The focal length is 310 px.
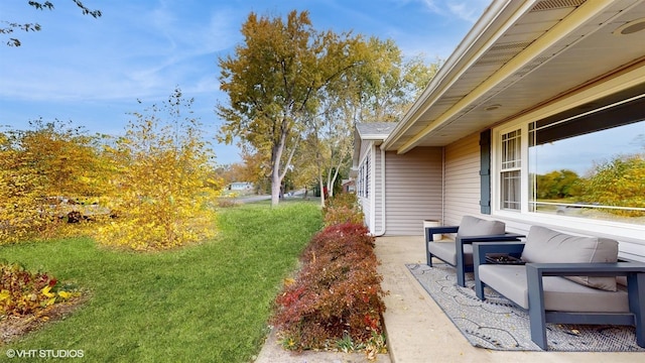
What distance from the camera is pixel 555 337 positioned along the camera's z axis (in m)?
2.45

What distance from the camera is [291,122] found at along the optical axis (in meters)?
18.2

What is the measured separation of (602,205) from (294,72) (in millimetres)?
15997

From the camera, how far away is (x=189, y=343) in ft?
9.28

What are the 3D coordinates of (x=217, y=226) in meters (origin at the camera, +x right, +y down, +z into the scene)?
(-3.04, 1.30, 9.03)

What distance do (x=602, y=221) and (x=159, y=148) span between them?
299 inches

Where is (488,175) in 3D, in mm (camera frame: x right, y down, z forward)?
(2678, -90, 5047)

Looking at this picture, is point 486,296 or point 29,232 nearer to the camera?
point 486,296

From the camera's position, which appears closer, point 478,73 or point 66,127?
point 478,73

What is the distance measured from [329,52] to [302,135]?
6.60 metres

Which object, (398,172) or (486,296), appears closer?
(486,296)

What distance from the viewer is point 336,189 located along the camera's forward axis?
26.2 m

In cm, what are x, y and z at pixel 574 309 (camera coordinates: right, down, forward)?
(192, 97, 238)

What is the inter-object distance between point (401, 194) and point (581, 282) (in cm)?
500

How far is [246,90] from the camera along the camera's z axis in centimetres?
1716

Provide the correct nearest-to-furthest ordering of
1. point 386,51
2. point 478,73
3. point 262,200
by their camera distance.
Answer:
point 478,73, point 386,51, point 262,200

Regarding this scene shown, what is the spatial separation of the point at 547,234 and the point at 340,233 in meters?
3.05

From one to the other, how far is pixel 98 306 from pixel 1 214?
4.82m

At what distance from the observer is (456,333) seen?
2.51m

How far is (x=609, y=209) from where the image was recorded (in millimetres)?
3055

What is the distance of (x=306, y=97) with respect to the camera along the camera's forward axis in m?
18.6

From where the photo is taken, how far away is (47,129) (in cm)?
802

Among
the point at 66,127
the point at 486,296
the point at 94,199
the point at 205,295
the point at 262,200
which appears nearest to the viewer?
the point at 486,296
